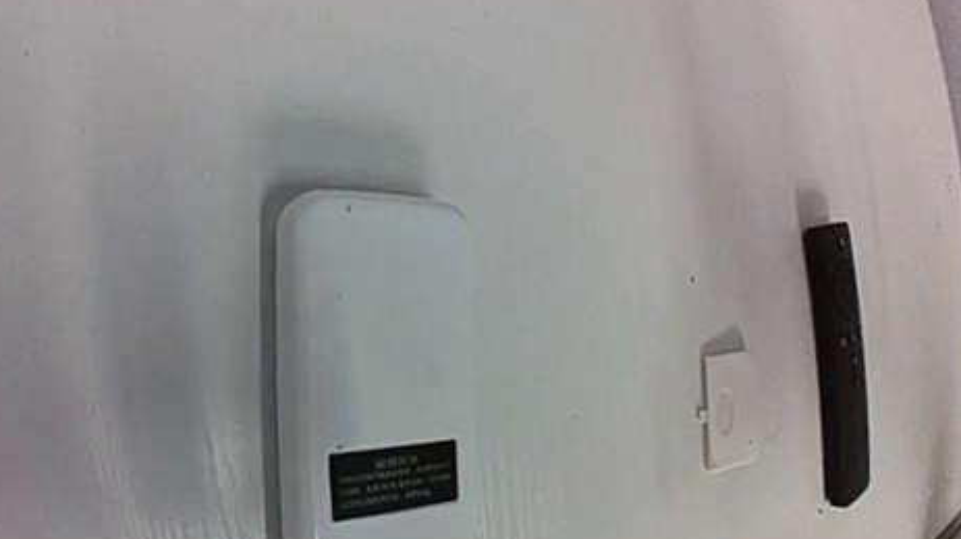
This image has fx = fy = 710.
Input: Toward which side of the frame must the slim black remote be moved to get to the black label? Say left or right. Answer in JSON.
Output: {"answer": "left"}
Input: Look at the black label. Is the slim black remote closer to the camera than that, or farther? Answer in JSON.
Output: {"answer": "farther"}
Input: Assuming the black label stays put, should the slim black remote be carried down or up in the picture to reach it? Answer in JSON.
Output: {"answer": "down"}
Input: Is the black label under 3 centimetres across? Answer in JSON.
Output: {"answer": true}
